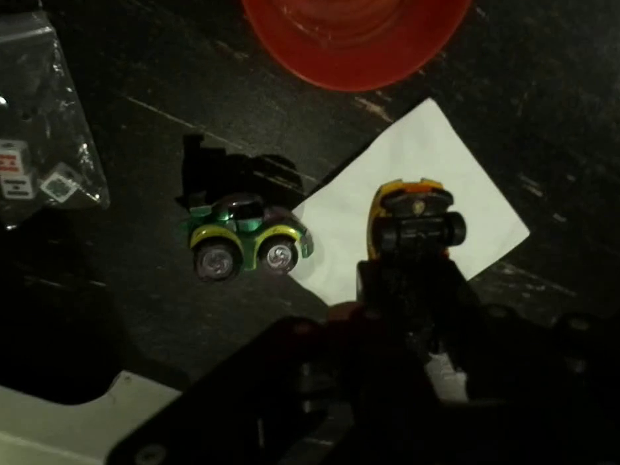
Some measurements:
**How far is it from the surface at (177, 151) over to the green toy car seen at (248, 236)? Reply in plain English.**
A straight line from the surface at (177, 151) to the green toy car seen at (248, 236) would be 74 millimeters long.

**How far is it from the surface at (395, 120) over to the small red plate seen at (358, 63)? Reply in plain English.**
A straight line from the surface at (395, 120) to the small red plate seen at (358, 63) would be 55 millimeters long.

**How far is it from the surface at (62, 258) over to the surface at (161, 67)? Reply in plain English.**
A straight line from the surface at (62, 258) to the surface at (161, 67) would be 160 millimeters long.

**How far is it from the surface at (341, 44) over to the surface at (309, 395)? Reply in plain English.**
A straight line from the surface at (341, 44) to the surface at (309, 395) would be 228 millimeters long.

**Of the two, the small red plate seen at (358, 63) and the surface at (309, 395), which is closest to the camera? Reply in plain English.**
Between the small red plate seen at (358, 63) and the surface at (309, 395), the one closer to the camera is the surface at (309, 395).

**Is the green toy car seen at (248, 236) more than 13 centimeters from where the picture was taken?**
yes

